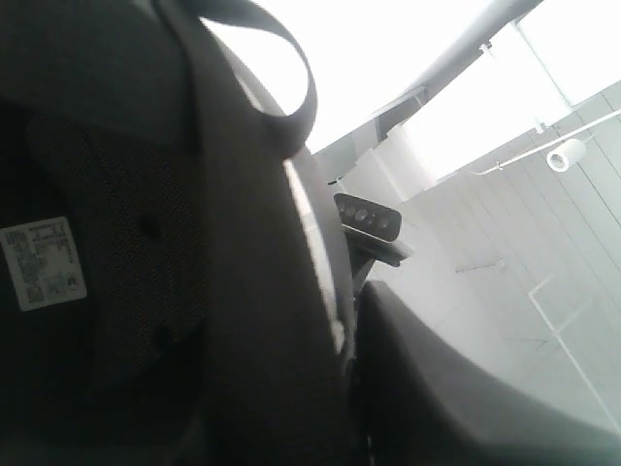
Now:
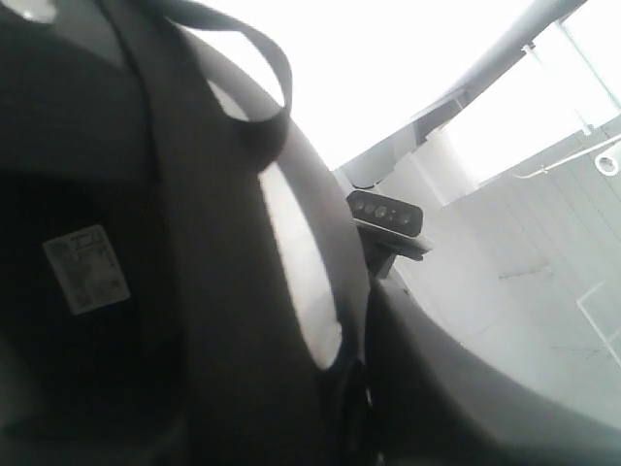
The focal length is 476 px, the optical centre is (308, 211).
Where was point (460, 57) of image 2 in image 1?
[420, 54]
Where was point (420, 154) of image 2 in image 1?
[381, 151]
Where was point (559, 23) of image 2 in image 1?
[515, 24]
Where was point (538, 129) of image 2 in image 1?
[493, 127]
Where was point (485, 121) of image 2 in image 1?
[444, 118]
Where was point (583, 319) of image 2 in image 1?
[534, 311]
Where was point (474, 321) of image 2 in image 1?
[432, 314]
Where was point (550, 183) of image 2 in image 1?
[504, 179]
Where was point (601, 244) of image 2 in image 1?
[551, 238]
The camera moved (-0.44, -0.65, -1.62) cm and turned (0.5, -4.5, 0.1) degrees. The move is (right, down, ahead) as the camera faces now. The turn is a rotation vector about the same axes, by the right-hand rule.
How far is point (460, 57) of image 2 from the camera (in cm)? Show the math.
In image 1: (420, 54)
Lens distortion: small
Without the rotation = (420, 54) rotated by (-0.5, 4.5, -0.1) degrees = (460, 55)
Disparity in y = 55 - 57 = -2 px, too small to triangulate
Depth by eye ≈ 212.8 cm
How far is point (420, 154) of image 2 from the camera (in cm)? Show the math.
In image 1: (381, 151)
Lens distortion: small
Without the rotation = (381, 151) rotated by (-0.5, 4.5, -0.1) degrees = (420, 154)
Disparity in x = 420 - 420 = 0 px, too small to triangulate
Depth by eye ≈ 334.5 cm
